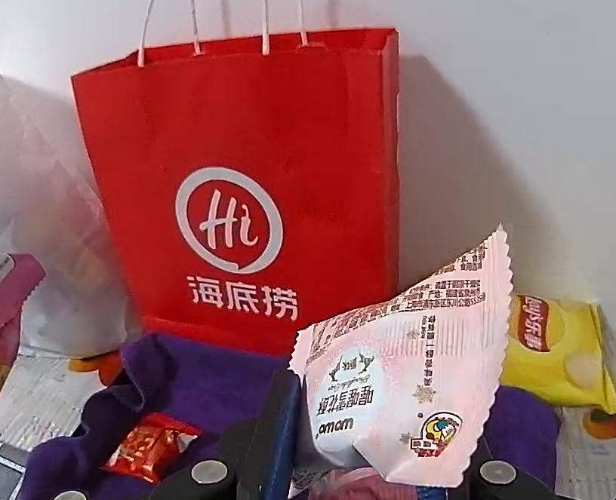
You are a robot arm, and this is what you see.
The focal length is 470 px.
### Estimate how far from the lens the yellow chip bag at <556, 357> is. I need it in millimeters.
335 millimeters

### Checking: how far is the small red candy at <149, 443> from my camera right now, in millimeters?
308 millimeters

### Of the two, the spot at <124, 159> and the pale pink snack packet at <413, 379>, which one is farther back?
the spot at <124, 159>

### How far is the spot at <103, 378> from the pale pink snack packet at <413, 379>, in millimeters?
404 millimeters

